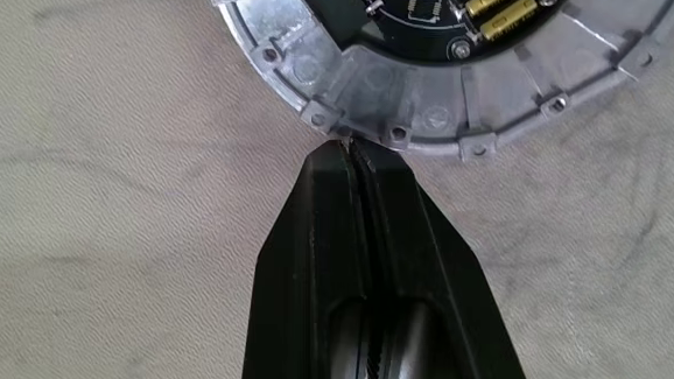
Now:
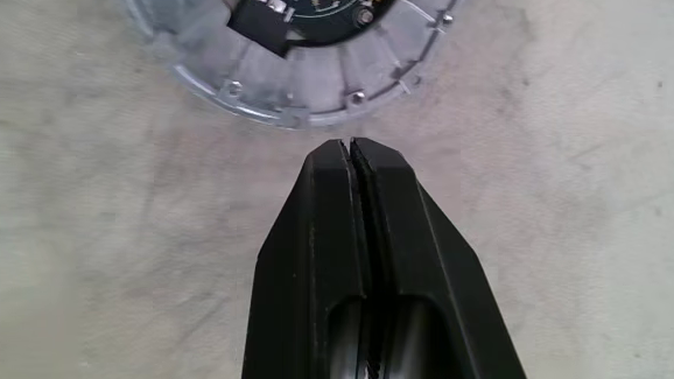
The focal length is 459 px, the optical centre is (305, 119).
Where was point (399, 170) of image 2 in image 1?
on the gripper
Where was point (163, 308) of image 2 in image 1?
hidden
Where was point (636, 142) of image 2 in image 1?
out of view
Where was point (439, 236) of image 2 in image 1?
on the gripper
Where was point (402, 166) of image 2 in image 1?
on the gripper
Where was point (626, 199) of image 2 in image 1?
out of view
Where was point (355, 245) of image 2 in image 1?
on the gripper
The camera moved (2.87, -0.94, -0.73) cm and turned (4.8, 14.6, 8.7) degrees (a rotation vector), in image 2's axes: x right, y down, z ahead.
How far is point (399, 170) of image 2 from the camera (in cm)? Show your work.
Same point in image 1: it moves with the camera, so can't triangulate
Depth ≈ 7.7 cm
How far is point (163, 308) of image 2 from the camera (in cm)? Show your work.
Same point in image 1: hidden, so can't triangulate
Depth ≈ 11.6 cm
